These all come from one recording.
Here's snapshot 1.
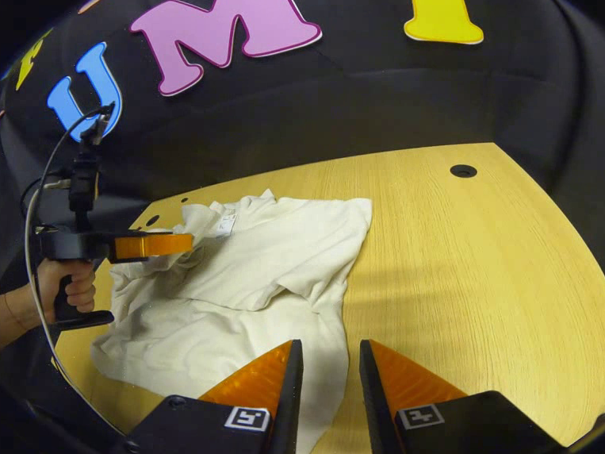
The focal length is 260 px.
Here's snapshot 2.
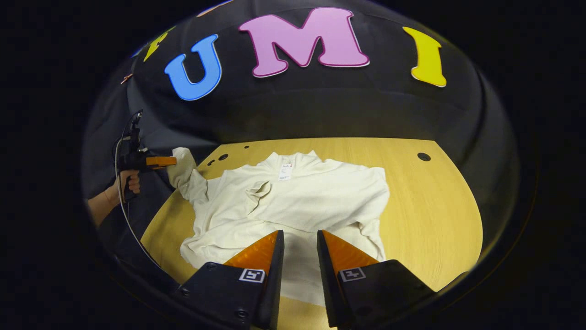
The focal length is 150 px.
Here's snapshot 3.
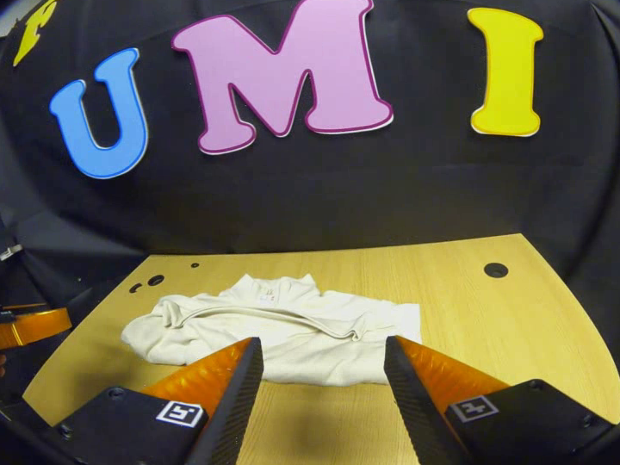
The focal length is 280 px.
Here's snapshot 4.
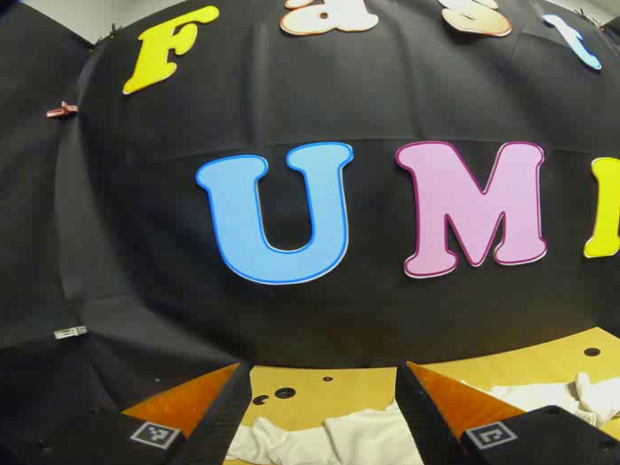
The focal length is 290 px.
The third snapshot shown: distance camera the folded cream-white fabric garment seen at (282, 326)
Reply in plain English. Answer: The camera is 46.6 cm from the folded cream-white fabric garment seen at (282, 326).
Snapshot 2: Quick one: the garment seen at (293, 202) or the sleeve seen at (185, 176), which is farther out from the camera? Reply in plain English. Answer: The sleeve is the farther one.
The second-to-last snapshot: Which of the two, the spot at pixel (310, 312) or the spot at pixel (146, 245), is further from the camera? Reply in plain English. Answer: Looks like the spot at pixel (146, 245).
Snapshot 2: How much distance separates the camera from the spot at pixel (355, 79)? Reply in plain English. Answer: The spot at pixel (355, 79) sits about 35.0 cm away.
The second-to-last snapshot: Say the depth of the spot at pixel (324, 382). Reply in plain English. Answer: 34.1 cm, roughly.
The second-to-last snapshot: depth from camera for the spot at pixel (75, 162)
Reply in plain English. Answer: The depth is 49.1 cm.
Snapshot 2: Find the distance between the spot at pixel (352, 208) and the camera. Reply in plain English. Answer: Looks like 29.5 cm.
